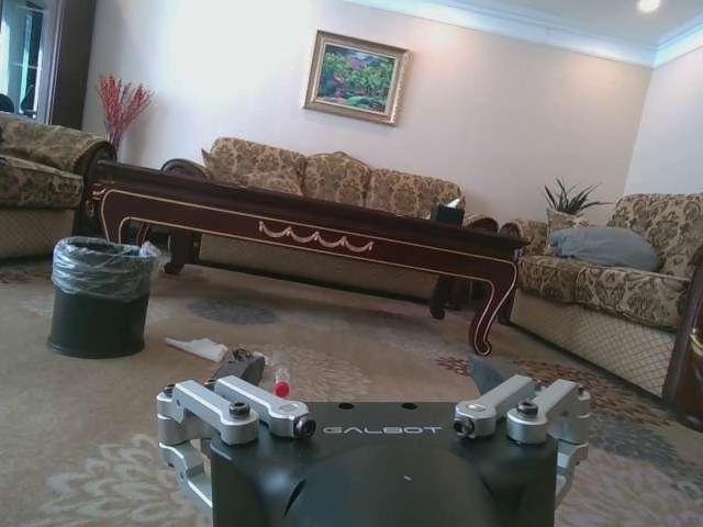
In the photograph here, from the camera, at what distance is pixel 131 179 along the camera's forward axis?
5.332 feet

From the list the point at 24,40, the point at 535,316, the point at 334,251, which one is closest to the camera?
the point at 334,251

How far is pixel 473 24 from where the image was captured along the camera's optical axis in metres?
3.656

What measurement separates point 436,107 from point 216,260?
7.504 feet

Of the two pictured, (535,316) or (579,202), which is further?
(579,202)

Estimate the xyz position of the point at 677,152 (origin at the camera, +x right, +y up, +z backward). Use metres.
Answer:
(2.609, 0.901, -3.357)

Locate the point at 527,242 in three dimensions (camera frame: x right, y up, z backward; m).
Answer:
(0.714, 0.095, -1.686)

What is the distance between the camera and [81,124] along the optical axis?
3476mm

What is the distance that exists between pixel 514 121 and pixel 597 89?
31.45 inches

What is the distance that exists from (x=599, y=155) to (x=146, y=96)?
3.938 m

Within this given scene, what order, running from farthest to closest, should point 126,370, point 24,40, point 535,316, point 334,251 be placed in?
point 24,40
point 535,316
point 334,251
point 126,370

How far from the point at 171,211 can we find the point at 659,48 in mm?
4360

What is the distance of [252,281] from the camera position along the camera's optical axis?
2607 mm

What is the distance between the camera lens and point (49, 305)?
1385mm

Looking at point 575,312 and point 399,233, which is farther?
point 575,312

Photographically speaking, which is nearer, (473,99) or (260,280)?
(260,280)

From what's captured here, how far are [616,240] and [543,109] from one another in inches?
80.56

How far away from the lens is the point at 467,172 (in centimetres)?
377.1

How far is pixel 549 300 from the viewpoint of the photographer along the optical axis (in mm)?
2197

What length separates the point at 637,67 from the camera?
377.5 cm

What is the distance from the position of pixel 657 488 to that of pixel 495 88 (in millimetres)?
3522

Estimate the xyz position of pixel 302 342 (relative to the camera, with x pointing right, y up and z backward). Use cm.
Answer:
(-15.3, -26.7, -151.6)

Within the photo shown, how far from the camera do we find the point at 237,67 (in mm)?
3584
